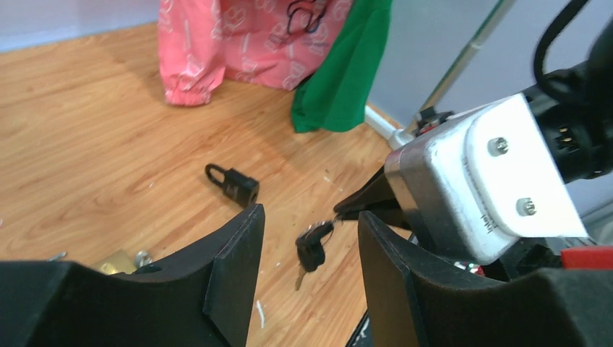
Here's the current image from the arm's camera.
**What distance is the spot at pixel (161,208) from the camera at?**
43.8 cm

**What distance is the spot at pixel (43,162) from the camera at?**
42.2 cm

**What distance is the spot at pixel (477,72) from the camera at?**
66.7 cm

**What distance is the spot at pixel (249,168) from the camera at?**
53.2 cm

**What distance is the spot at pixel (134,97) from the camera at?**
54.1 cm

